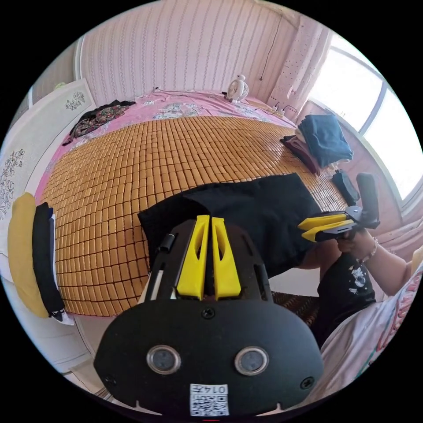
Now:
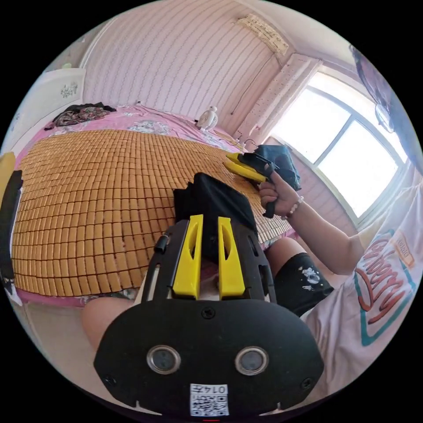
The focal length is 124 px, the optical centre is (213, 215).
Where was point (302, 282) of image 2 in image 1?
[350, 284]
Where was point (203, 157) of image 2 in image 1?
[244, 135]
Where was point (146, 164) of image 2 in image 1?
[184, 156]
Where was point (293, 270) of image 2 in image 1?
[343, 269]
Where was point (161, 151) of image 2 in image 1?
[197, 136]
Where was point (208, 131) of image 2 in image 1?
[240, 102]
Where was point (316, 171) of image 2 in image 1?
[362, 140]
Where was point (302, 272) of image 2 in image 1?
[352, 272]
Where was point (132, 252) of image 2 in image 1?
hidden
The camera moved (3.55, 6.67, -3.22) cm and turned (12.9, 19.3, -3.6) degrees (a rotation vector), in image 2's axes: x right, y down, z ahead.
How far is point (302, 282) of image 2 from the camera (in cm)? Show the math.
Same point in image 1: (350, 284)
Lens distortion: too large to triangulate
Depth by eye ≈ 26.9 cm
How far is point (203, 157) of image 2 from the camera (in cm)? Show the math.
Same point in image 1: (244, 135)
Lens distortion: too large to triangulate
Depth by eye ≈ 65.2 cm
